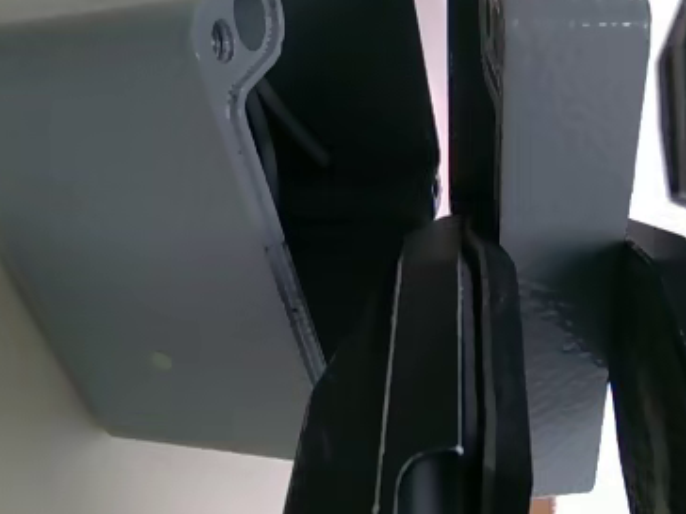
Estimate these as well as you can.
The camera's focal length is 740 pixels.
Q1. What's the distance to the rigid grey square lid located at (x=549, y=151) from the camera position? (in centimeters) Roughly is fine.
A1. 8 centimetres

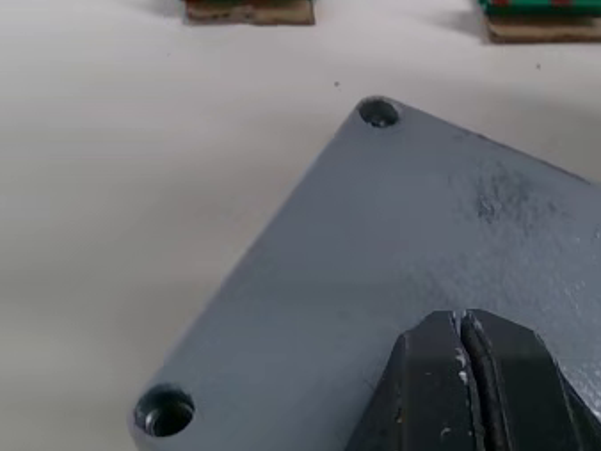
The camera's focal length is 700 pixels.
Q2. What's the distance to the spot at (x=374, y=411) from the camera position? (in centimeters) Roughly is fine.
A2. 8 centimetres

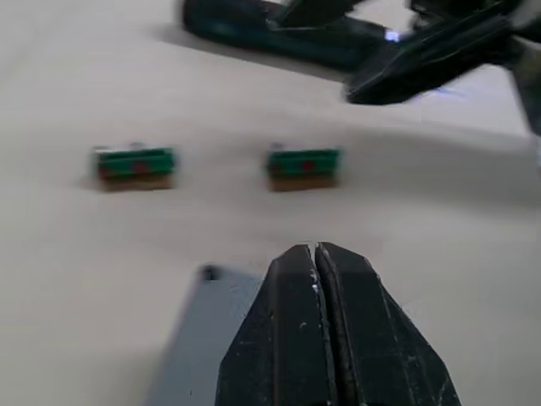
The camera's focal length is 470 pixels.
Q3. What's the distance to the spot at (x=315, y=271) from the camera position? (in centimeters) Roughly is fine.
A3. 8 centimetres

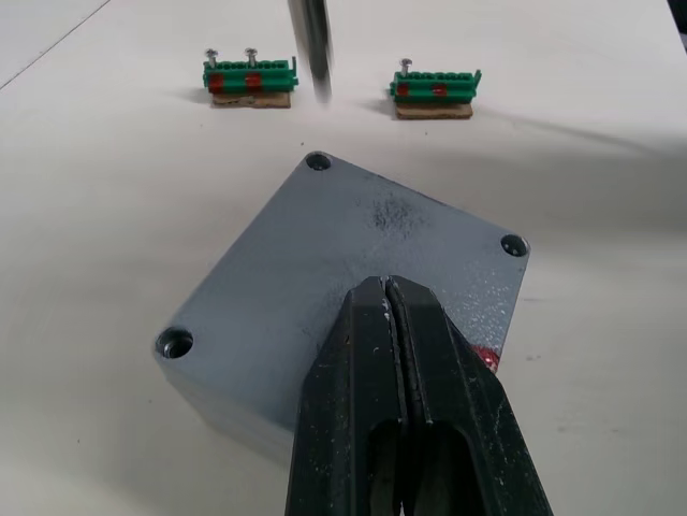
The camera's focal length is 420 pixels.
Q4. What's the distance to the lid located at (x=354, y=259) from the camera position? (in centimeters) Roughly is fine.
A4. 11 centimetres

